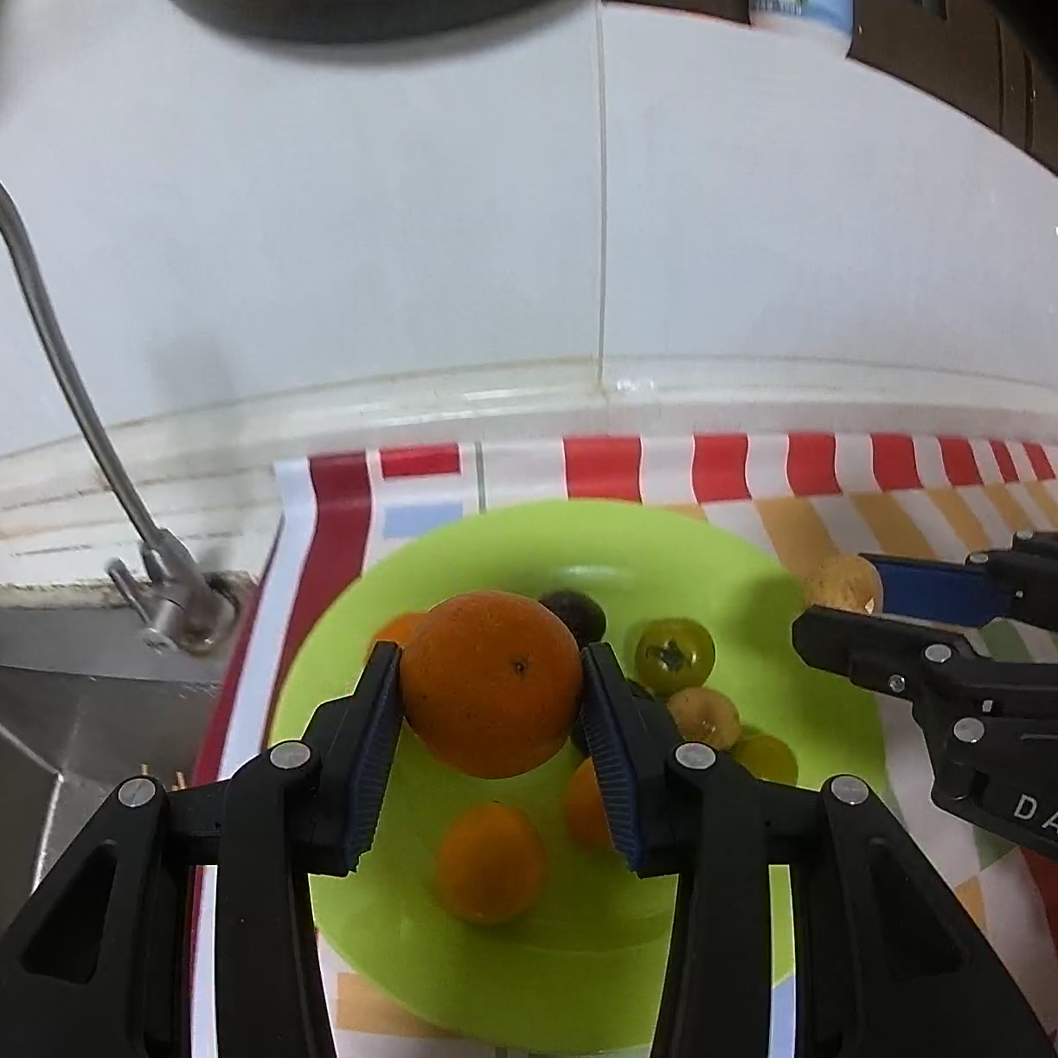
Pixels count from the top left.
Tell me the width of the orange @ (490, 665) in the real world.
~1.4 in

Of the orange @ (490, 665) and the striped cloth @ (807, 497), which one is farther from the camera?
the striped cloth

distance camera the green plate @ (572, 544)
~9.2 in

